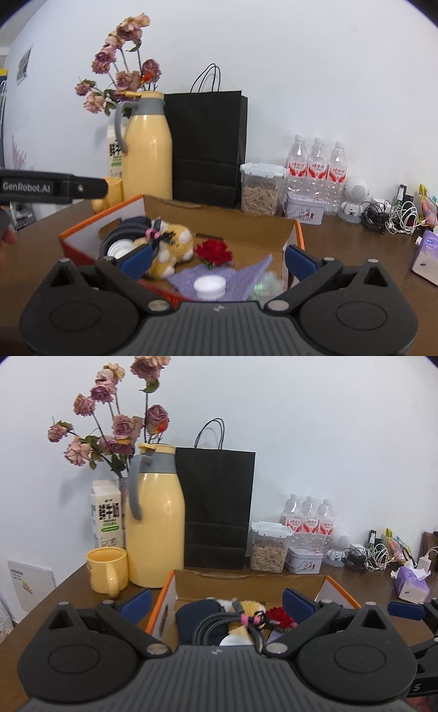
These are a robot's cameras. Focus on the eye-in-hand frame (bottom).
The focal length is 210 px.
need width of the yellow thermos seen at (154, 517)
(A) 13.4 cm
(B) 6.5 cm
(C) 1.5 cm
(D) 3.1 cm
(A)

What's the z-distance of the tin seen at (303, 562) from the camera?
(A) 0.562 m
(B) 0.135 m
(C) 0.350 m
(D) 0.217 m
(A)

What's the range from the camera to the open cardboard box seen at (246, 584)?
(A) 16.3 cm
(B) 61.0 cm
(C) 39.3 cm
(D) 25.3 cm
(C)

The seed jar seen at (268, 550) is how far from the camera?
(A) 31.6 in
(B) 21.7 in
(B)

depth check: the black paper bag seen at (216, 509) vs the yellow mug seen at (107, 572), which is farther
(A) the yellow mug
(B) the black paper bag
(B)

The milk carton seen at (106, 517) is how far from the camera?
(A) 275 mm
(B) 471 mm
(B)

